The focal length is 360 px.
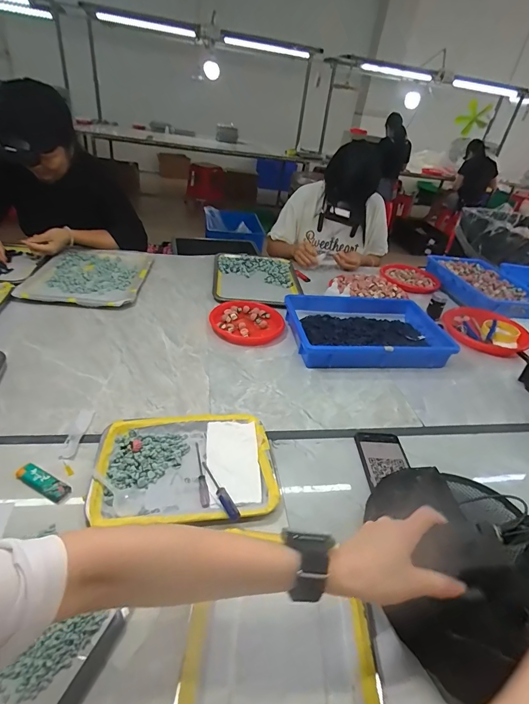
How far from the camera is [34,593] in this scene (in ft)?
0.788

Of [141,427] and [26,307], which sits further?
[26,307]

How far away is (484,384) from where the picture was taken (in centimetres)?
85.9

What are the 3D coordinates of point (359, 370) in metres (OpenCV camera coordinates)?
(0.217, 0.042, 0.833)

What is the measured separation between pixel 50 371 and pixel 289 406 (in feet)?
1.517

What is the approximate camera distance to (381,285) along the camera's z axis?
3.980 ft

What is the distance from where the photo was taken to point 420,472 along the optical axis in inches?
22.25

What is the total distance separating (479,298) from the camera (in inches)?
48.86

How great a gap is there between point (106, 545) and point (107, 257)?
1109 millimetres

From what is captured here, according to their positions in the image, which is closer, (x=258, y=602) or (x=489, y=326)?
(x=258, y=602)

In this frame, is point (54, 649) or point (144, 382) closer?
point (54, 649)

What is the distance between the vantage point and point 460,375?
0.870 meters

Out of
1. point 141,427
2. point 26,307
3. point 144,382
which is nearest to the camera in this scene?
point 141,427

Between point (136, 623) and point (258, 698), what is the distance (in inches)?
5.70

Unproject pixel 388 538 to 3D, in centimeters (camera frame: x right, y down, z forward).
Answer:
(11.4, 17.2, 33.6)

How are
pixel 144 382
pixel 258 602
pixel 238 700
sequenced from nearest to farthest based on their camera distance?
pixel 238 700
pixel 258 602
pixel 144 382

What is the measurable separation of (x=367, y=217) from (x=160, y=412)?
1216 mm

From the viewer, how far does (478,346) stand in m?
1.016

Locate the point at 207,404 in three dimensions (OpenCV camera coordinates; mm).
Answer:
(-107, 98, 678)

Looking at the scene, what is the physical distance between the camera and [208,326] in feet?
2.967

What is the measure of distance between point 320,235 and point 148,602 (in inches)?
55.70

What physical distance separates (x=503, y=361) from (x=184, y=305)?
0.851m

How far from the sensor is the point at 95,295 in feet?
3.224
